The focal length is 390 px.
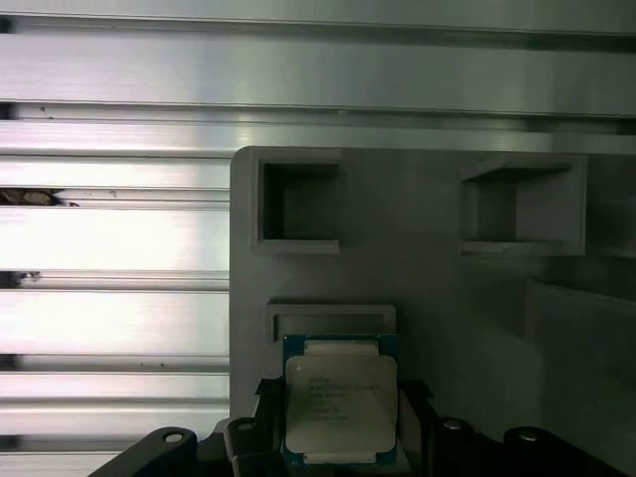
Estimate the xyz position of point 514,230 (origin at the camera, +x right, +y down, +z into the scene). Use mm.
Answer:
(92, -6, 182)

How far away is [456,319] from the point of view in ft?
0.607

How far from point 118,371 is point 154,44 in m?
0.156

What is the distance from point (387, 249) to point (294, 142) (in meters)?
0.067

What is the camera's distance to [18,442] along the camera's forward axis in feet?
0.621

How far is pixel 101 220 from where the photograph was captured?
0.184 m

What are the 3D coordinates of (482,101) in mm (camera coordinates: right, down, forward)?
(79, -68, 188)

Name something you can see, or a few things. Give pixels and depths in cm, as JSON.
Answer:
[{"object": "matte grey plastic tray", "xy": [438, 298], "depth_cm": 18.4}, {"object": "ribbed aluminium bench", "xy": [119, 247], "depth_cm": 18.5}]

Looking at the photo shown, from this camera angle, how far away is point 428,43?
18.6 cm

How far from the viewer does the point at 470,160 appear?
183 mm

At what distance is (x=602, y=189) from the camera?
0.609 ft

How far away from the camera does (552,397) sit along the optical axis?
0.619 ft

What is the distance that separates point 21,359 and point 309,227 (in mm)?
153

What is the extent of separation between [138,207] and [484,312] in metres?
0.171

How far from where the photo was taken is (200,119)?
18.4 centimetres
